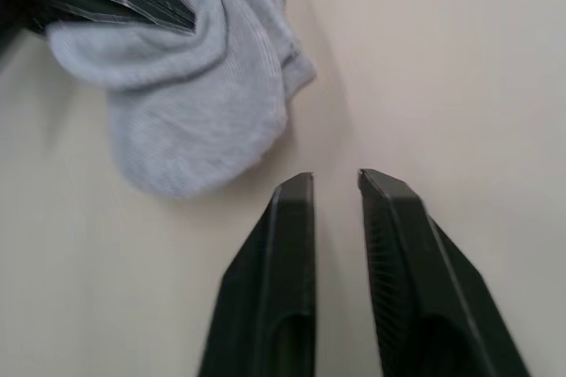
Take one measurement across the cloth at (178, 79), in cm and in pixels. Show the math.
True span ≈ 7.6 cm
Endpoints: (108, 120), (285, 19)
Apparent span = √((285 − 108)² + (120 − 19)²) = 204 px
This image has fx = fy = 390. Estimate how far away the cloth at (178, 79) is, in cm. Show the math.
Depth = focal length × true span / apparent span = 390 × 7.6 / 204 = 14.5 cm
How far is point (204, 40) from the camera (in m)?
0.144
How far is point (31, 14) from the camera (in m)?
0.149
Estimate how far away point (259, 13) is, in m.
0.156
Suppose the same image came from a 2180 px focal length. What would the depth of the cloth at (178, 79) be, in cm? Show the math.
Depth = focal length × true span / apparent span = 2180 × 7.6 / 204 = 81.2 cm
